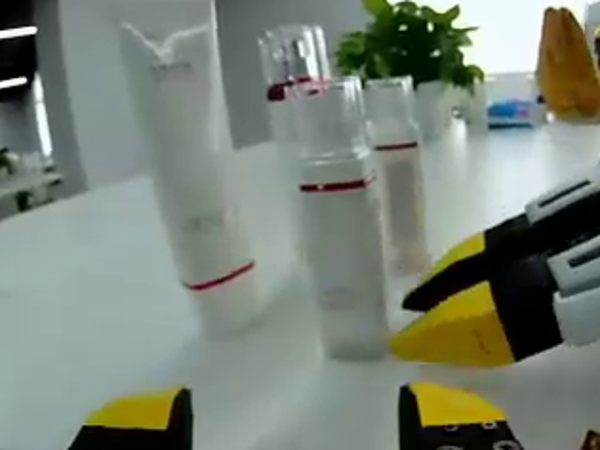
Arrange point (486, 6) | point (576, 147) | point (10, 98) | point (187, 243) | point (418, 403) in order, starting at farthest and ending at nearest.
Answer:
1. point (10, 98)
2. point (486, 6)
3. point (576, 147)
4. point (187, 243)
5. point (418, 403)

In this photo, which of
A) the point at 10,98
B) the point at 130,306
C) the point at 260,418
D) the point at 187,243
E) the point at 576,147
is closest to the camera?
the point at 260,418

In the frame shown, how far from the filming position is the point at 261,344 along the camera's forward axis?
20.2 centimetres

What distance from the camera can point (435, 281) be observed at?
0.165m

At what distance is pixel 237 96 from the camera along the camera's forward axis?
10.176ft

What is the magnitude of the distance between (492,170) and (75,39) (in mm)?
2740

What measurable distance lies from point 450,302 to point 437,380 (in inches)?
1.75

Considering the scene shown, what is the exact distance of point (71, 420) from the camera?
0.479 ft

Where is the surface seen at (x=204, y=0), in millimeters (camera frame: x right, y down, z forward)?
(-51, -121, 191)

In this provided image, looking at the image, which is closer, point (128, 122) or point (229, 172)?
point (229, 172)

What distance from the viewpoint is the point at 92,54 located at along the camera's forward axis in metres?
2.335

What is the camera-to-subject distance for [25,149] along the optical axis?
3893 mm

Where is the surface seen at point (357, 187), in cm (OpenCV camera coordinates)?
(2.3, -1.5, 16.0)

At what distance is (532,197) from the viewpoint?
14.00 inches

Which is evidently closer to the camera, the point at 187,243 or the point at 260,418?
the point at 260,418

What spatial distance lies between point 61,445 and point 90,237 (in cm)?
38.0

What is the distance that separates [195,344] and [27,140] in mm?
4984

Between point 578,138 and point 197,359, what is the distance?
2.541ft

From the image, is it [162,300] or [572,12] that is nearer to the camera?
[162,300]

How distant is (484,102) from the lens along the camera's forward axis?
0.891m

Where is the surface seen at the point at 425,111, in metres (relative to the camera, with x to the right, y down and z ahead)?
(0.281, -0.249, 0.846)

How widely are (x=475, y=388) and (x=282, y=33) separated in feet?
0.786

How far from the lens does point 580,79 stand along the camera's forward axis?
0.933m
